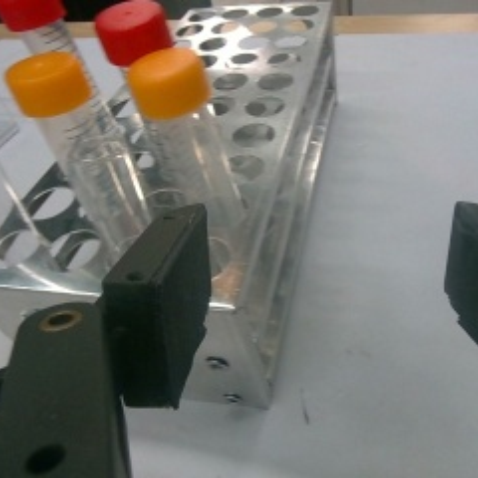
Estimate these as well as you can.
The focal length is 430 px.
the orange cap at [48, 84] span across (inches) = 0.8
